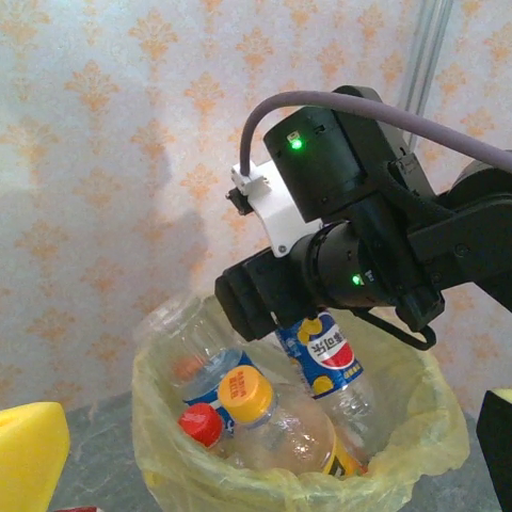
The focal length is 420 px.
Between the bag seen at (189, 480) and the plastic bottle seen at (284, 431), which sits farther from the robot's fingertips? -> The bag.
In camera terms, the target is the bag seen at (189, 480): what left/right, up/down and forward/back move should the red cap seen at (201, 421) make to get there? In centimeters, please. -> Left 0.6 centimeters; down 3.4 centimeters; back 1.6 centimeters.
